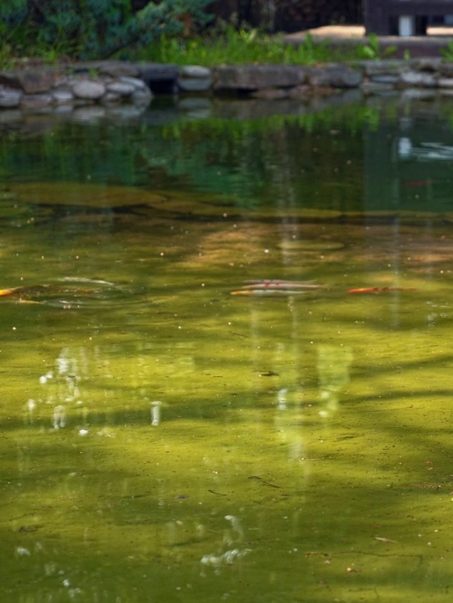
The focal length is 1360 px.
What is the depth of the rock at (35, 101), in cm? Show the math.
Edge pixels: (20, 102), (53, 100)
Real size ≈ 34.0 cm
Size in the image = √((53 − 20)² + (102 − 100)²) = 33 px
Distance = focal length × real size / size in the image = 1360 × 34.0 / 33 = 1401.2 cm
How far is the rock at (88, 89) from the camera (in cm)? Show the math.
Edge pixels: (70, 87), (106, 91)
Real size ≈ 37.3 cm
Size in the image = √((106 − 70)² + (91 − 87)²) = 36 px
Distance = focal length × real size / size in the image = 1360 × 37.3 / 36 = 1409.1 cm
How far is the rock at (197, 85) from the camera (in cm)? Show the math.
Edge pixels: (178, 85), (211, 85)
Real size ≈ 36.7 cm
Size in the image = 211 − 178 = 33 px
Distance = focal length × real size / size in the image = 1360 × 36.7 / 33 = 1512.5 cm
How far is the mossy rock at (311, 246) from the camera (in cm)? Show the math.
Edge pixels: (278, 245), (344, 245)
Real size ≈ 33.5 cm
Size in the image = 344 − 278 = 66 px
Distance = focal length × real size / size in the image = 1360 × 33.5 / 66 = 690.3 cm
